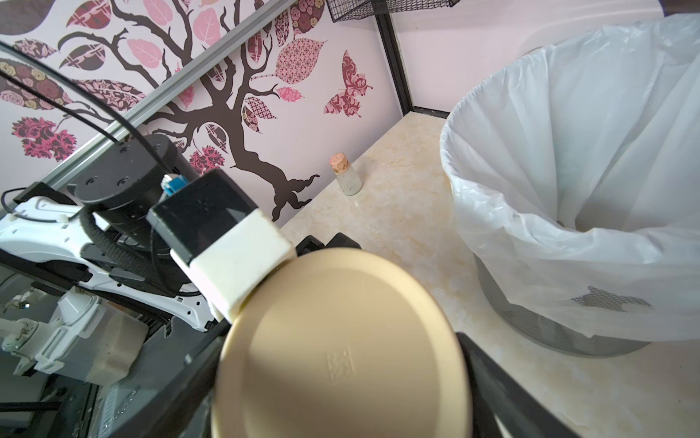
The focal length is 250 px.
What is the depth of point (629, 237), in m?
0.14
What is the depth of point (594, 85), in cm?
28.0
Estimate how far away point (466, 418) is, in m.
0.07
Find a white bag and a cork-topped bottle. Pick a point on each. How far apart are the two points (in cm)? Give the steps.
White bag: pixel (568, 170), depth ≈ 34.0 cm
Cork-topped bottle: pixel (346, 175), depth ≈ 68.4 cm
Offset in the image plane ≈ 30.5 cm
Depth offset = 68.4 − 34.0 = 34.4 cm
Total distance = √(offset in the image plane² + depth offset²) = √(30.5² + 34.4²) = 46.0 cm
